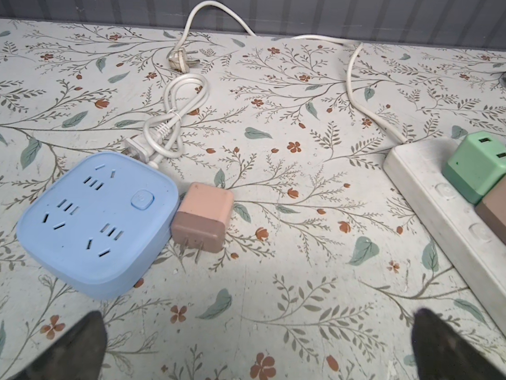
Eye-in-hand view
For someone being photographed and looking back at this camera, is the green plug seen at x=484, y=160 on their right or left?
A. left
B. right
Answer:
A. left
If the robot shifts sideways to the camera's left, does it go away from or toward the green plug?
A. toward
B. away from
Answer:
B. away from
